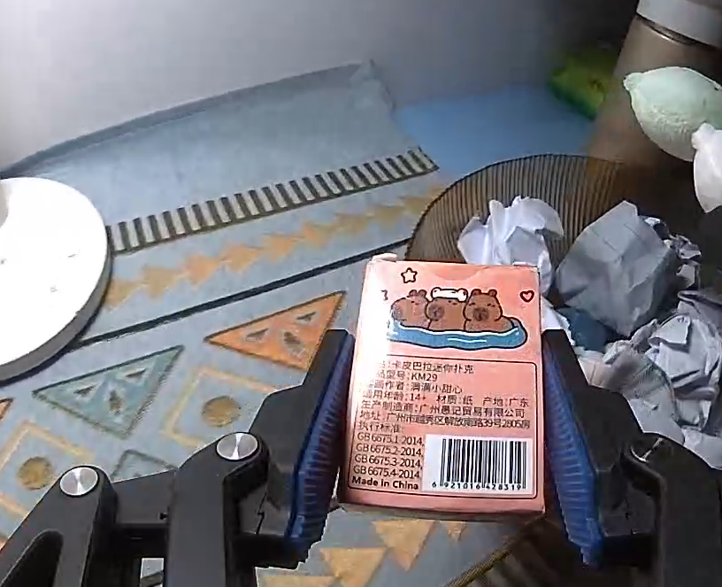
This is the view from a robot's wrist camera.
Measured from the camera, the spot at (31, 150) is 33.6 cm away.
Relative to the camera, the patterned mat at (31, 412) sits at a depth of 23.3 cm.
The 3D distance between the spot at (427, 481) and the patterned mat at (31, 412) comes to 22.3 cm.
